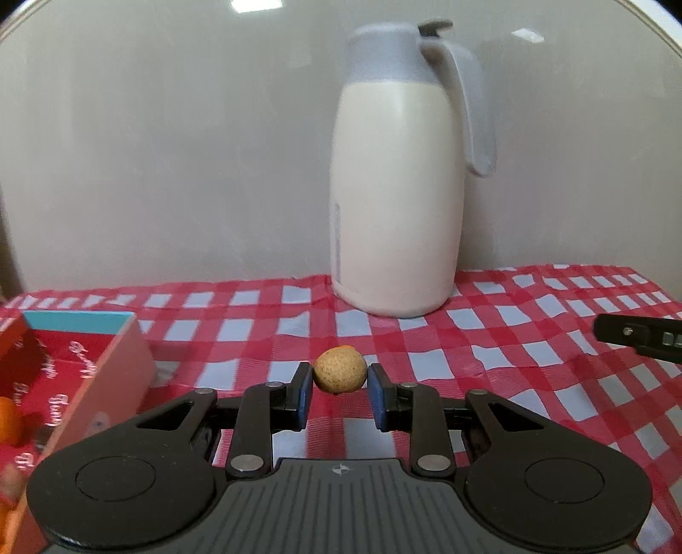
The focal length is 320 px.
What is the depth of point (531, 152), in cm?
35.8
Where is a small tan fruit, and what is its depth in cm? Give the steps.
Location: (339, 370)
Endpoints: (336, 347), (343, 392)
Apparent size = √((343 − 336)² + (392 − 347)²) = 46 px
Actual size ≈ 2.2 cm
Distance from the camera = focal length × actual size / apparent size = 320 × 2.2 / 46 = 15.3 cm
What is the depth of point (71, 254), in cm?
38.5
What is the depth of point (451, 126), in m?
0.219
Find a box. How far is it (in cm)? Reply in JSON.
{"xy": [76, 373], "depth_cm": 21.1}
